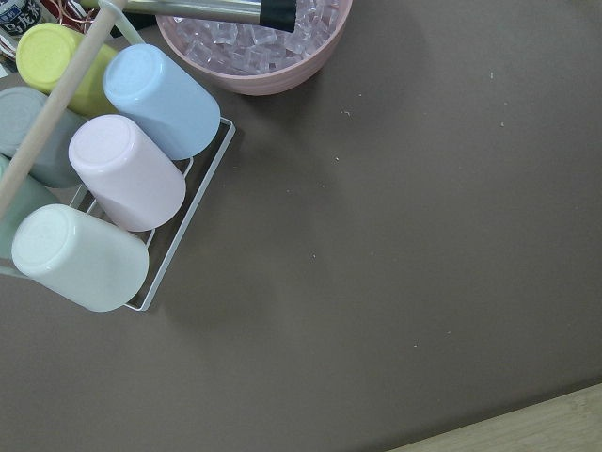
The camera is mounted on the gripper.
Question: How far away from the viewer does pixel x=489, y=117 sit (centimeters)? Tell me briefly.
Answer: From the viewpoint of this photo, pixel x=489, y=117 is 47.1 cm away.

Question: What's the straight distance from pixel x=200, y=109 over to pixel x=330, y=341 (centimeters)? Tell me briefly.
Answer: The direct distance between pixel x=200, y=109 and pixel x=330, y=341 works out to 25.1 cm.

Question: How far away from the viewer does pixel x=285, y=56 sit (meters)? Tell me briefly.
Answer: Relative to the camera, pixel x=285, y=56 sits at a depth of 0.462 m.

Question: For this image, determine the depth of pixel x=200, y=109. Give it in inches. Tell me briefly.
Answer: In this image, the depth of pixel x=200, y=109 is roughly 14.9 in.

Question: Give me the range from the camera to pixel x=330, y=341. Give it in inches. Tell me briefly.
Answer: Relative to the camera, pixel x=330, y=341 sits at a depth of 17.1 in.

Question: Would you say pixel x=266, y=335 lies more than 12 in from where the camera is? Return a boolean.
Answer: true

